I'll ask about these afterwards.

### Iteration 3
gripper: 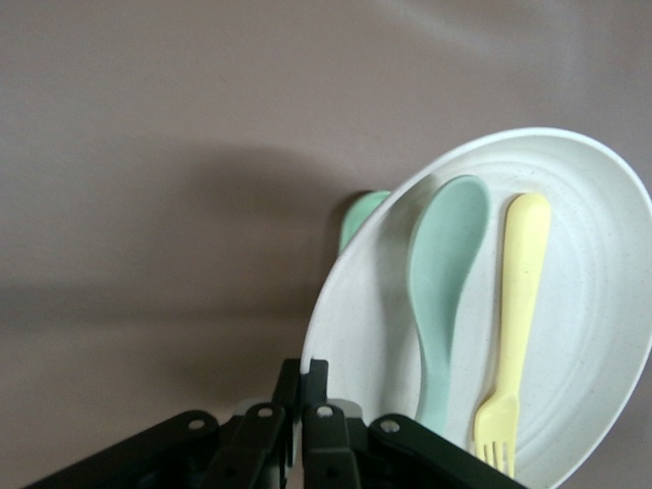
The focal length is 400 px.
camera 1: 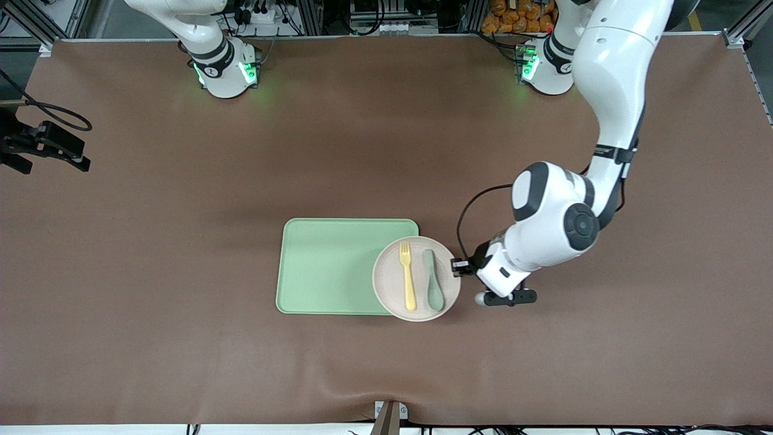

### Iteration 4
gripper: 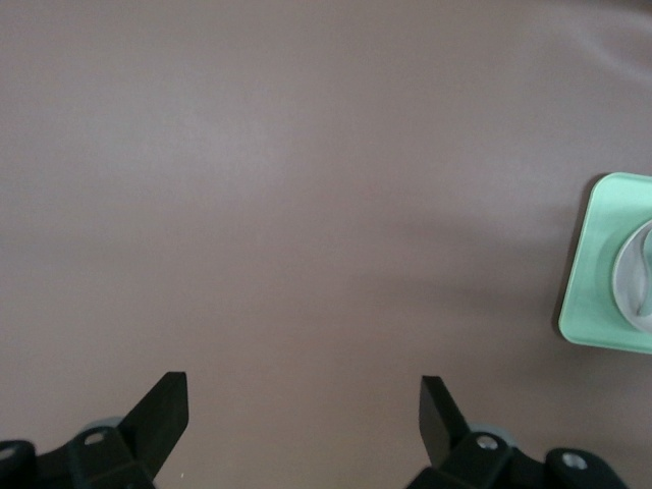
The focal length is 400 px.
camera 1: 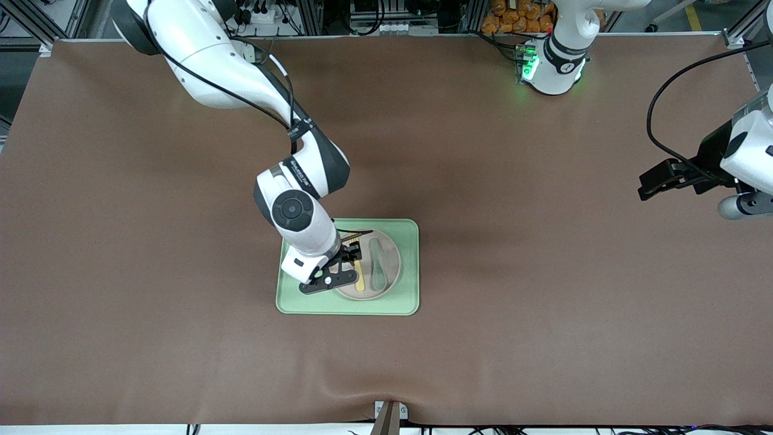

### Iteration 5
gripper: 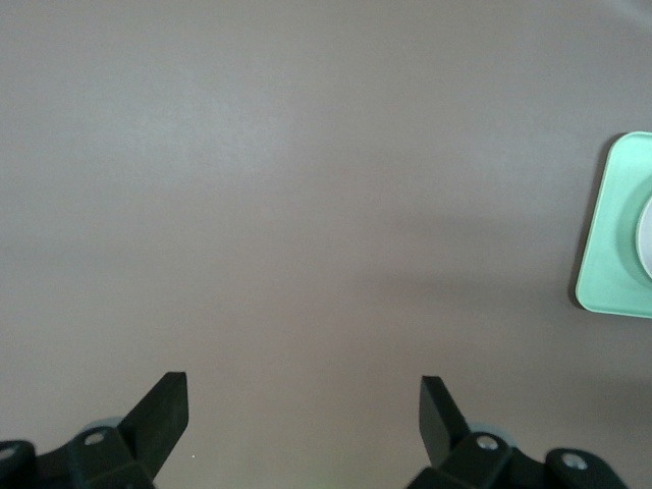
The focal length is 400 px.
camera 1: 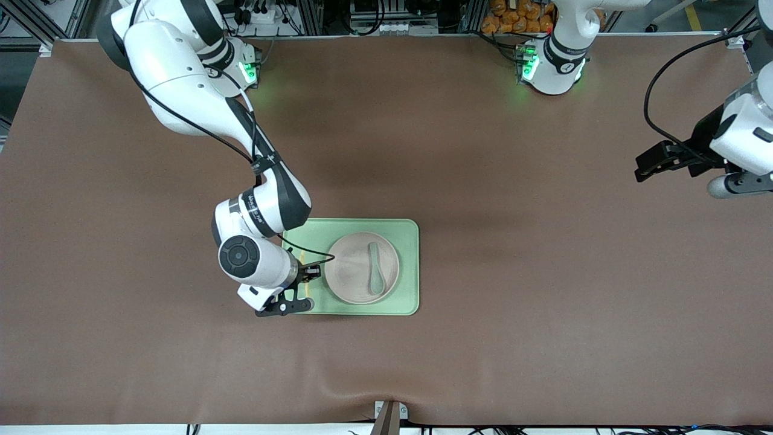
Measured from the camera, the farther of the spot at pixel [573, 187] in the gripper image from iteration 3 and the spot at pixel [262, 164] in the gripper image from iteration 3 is the spot at pixel [262, 164] in the gripper image from iteration 3.
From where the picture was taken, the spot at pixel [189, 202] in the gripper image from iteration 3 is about 276 millimetres away.
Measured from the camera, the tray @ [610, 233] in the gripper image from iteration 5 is 575 millimetres away.
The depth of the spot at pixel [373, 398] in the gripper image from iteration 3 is 177 millimetres.
